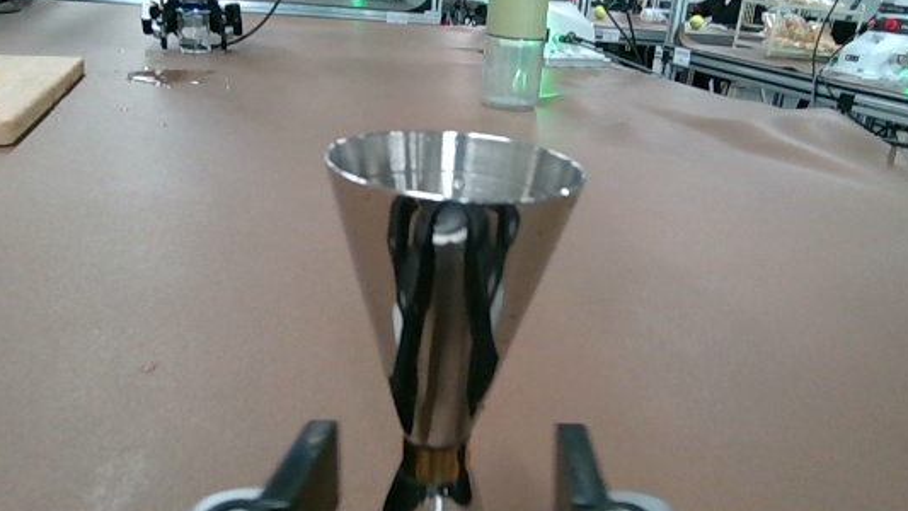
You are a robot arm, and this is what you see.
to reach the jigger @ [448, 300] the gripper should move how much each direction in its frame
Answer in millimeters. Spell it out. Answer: Right three millimetres, up forty-nine millimetres, back forty-three millimetres
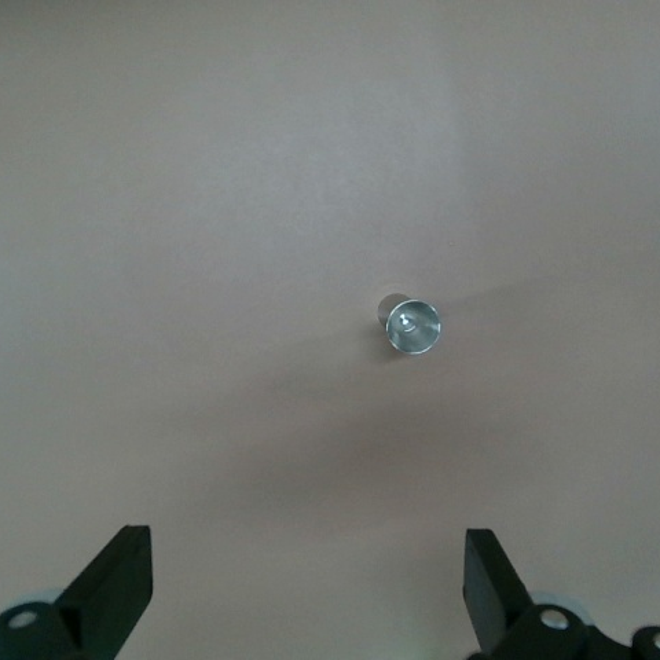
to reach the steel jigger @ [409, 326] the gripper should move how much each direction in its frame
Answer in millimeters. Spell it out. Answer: Right seventy-one millimetres, up forty millimetres, forward three hundred fifty-one millimetres
